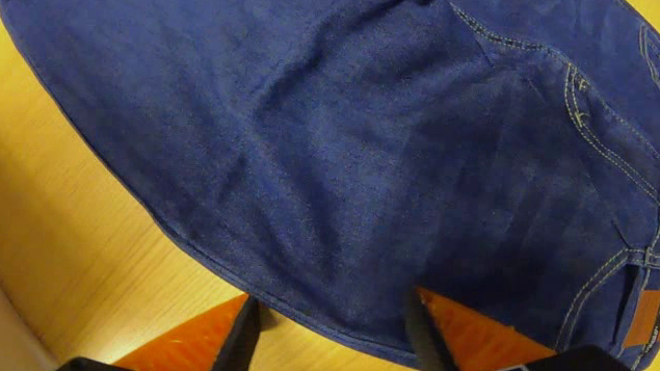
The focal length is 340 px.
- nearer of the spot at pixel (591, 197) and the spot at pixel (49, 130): spot at pixel (591, 197)
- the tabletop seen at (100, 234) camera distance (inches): 6
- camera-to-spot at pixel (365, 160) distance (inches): 6
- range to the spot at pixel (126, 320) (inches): 6
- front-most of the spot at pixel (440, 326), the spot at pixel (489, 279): spot at pixel (440, 326)
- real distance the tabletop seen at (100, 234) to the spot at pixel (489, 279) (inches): 8
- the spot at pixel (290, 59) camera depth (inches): 6
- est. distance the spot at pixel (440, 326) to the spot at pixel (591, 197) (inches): 4
